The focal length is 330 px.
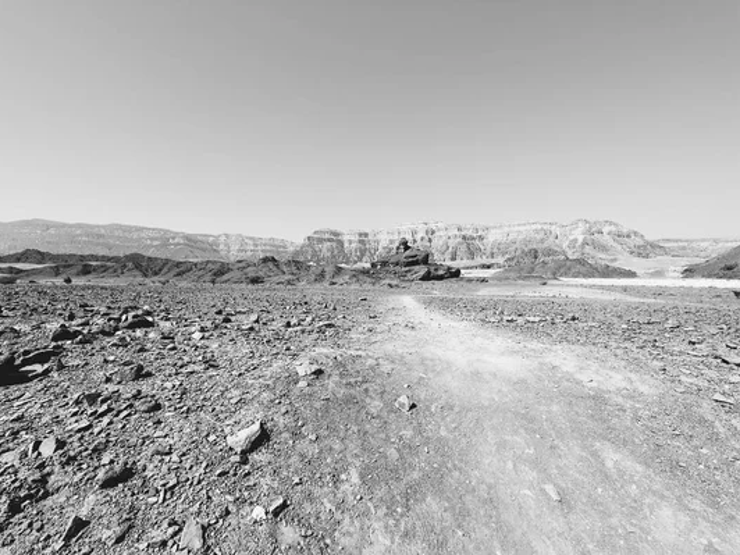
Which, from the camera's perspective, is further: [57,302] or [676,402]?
[57,302]

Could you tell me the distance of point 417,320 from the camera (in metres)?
14.3

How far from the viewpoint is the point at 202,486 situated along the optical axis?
12.3 ft

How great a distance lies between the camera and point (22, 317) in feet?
34.9

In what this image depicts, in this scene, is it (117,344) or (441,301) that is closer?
(117,344)

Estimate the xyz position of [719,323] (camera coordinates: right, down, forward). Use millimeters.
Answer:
(14802, 1969, 14247)

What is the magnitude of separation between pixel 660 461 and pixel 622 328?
950 cm

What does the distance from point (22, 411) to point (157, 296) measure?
1838 centimetres

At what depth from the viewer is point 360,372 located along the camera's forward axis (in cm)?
706

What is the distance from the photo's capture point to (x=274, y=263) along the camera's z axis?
51.8 meters

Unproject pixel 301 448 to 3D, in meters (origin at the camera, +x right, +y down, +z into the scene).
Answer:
(-0.97, 2.40, 4.59)

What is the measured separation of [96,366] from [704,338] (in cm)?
1703

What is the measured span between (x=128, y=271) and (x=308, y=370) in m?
52.2

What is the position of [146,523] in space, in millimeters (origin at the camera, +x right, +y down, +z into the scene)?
(-2249, 2483, 3278)

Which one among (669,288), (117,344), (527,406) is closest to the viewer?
(527,406)

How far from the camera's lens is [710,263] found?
5573 centimetres

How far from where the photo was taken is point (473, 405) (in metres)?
6.18

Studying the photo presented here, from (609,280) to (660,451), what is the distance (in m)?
54.5

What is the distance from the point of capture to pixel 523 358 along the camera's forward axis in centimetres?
871

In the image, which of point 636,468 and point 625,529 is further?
point 636,468

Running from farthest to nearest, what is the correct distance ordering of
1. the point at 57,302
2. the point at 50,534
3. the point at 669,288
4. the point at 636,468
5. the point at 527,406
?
1. the point at 669,288
2. the point at 57,302
3. the point at 527,406
4. the point at 636,468
5. the point at 50,534

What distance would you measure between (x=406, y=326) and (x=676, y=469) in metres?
8.46

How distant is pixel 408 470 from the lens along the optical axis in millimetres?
4560
